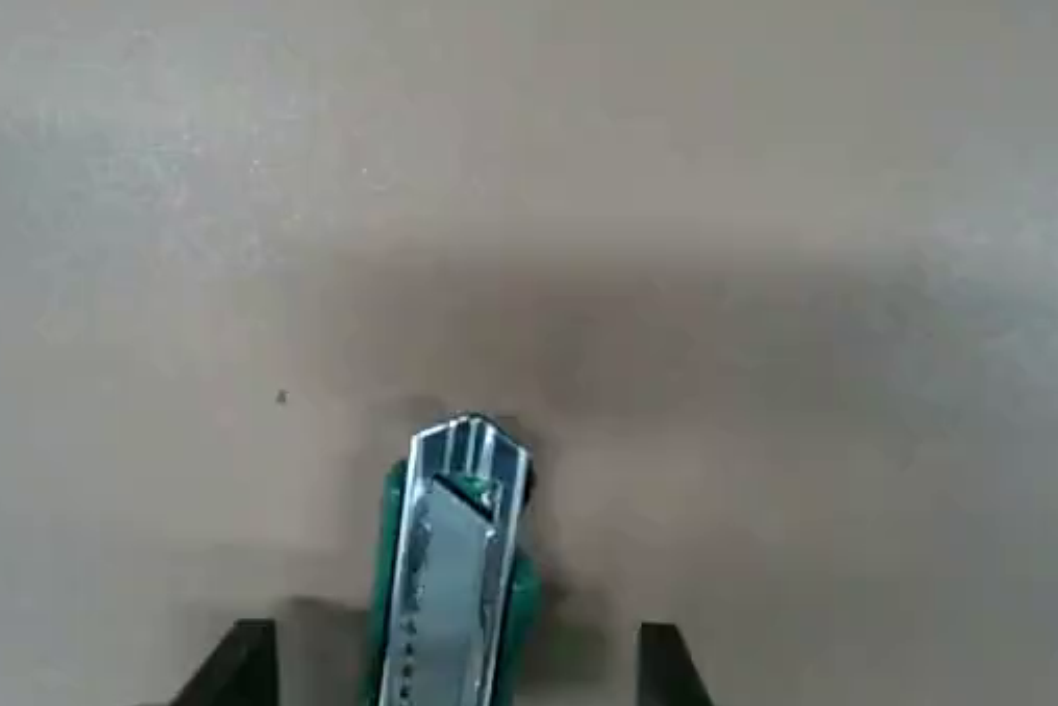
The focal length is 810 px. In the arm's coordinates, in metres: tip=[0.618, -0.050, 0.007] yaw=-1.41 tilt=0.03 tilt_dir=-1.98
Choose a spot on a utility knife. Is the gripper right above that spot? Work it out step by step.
Utility knife: at (442, 646)
Where the gripper would land: (460, 650)
Offset right in the image ≈ -0.003 m
Offset up in the image ≈ 0.006 m
Image right, in the arm's axes = (cos(yaw), sin(yaw)) = (cos(-1.41), sin(-1.41)) = (0.160, -0.987)
Image up, in the arm's axes = (-sin(yaw), cos(yaw)) = (0.987, 0.160)
Move = offset right × image right + offset up × image up = -0.003 × (0.160, -0.987) + 0.006 × (0.987, 0.160) = (0.005, 0.004) m
Target = tip + move = (0.618, -0.050) + (0.005, 0.004) = (0.623, -0.046) m
Length of the move = √(0.005² + 0.004²) = 0.006 m
Lined up (within 0.02 m)? 0.006 < 0.02, so yes
